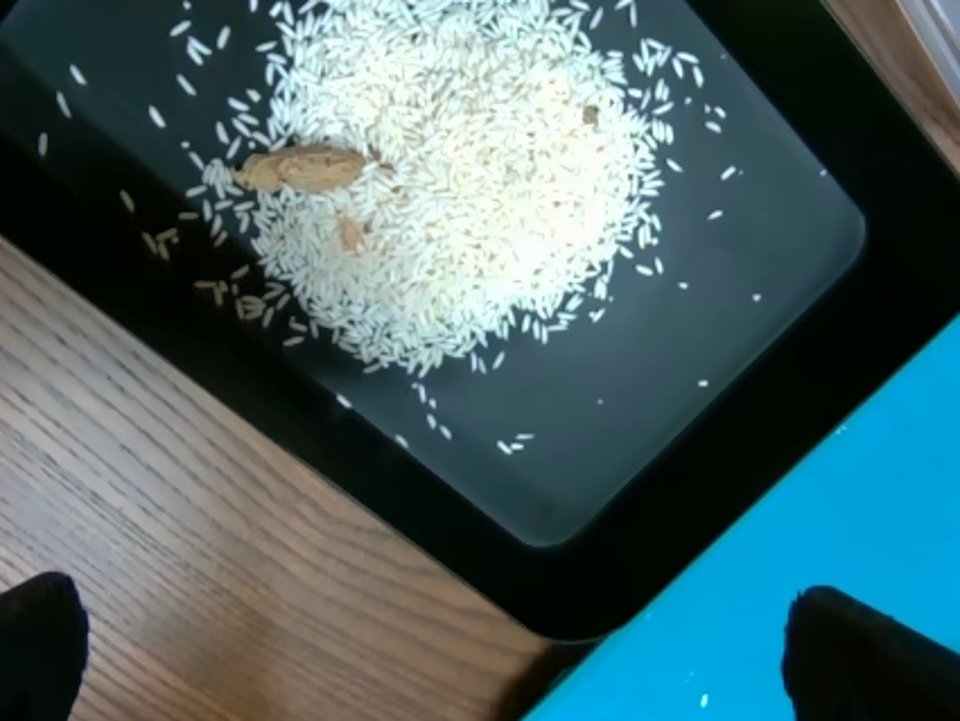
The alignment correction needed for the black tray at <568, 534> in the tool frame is 4.9 cm right and 10.8 cm down.
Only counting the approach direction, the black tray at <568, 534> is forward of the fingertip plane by 14.5 cm.
